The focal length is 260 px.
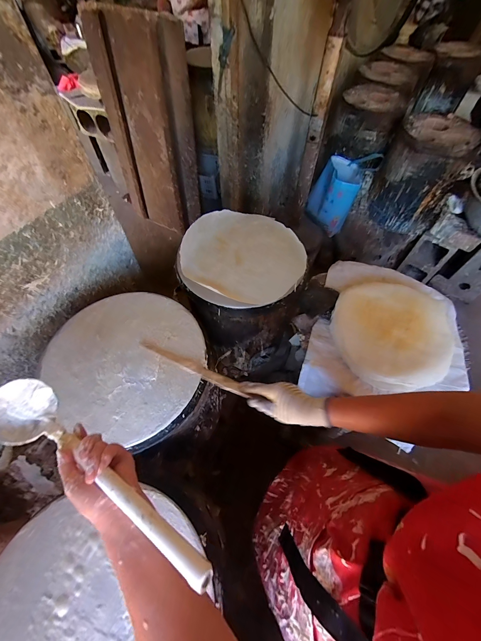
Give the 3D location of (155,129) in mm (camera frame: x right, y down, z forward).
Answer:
(-498, -1113, 1531)

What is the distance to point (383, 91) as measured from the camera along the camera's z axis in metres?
1.575

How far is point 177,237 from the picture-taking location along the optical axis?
208.7 centimetres

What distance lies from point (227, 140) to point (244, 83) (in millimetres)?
276

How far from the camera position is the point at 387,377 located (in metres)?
0.780

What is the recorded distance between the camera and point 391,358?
0.809m

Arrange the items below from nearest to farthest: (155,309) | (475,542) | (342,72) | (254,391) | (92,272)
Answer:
1. (475,542)
2. (254,391)
3. (155,309)
4. (92,272)
5. (342,72)

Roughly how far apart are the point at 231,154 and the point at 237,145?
7.4cm

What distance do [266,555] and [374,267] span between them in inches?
40.57

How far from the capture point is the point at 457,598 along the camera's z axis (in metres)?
0.180

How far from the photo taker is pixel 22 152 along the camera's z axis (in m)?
0.530

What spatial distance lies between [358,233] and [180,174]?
1.179 metres

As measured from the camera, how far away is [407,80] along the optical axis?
1.760 metres

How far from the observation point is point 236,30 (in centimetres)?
101.0

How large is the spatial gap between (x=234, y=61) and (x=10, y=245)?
1138mm

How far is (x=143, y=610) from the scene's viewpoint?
24.4cm

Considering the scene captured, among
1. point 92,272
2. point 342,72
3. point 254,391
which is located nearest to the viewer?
point 254,391

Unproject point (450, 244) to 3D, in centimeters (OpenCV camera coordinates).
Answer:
(121.5, -44.1, 151.8)

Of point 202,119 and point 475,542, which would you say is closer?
point 475,542

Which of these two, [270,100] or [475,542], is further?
[270,100]

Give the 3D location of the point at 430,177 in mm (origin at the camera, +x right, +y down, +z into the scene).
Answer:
(976, -735, 1348)

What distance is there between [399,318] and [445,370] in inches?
8.21
